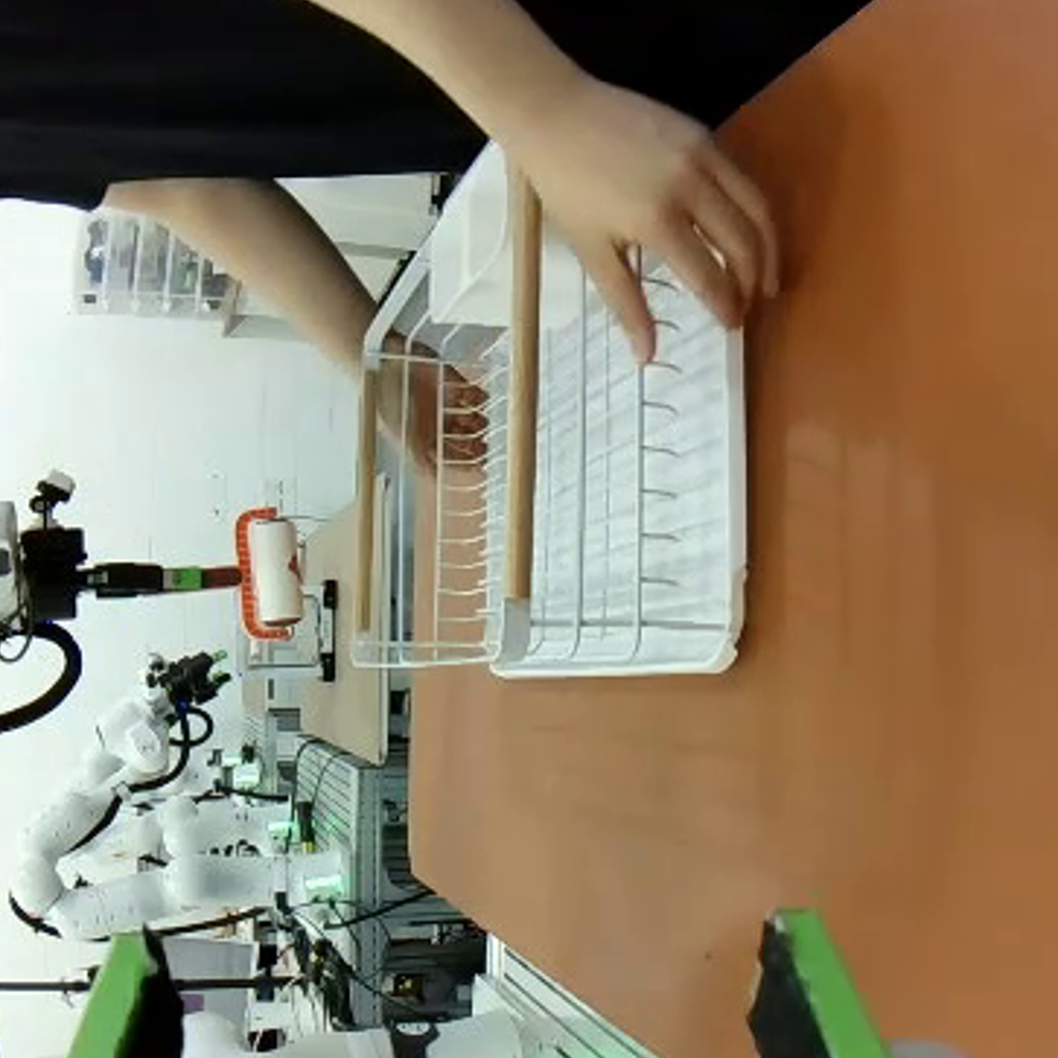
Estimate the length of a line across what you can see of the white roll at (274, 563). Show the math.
Real size: about 10.7 cm
Opposite edges: (270, 521), (281, 626)
Size in pixels = sqrt((281 - 270)^2 + (626 - 521)^2) = 106 px
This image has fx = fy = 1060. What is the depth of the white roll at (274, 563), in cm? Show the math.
Depth = focal length * real size / size in pixels = 1060 * 10.7 / 106 = 107.0 cm
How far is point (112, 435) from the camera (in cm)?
302.8
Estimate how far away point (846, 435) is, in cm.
52.0
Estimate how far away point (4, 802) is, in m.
2.90
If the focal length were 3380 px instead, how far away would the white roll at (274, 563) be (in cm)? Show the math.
Depth = focal length * real size / size in pixels = 3380 * 10.7 / 106 = 341.2 cm
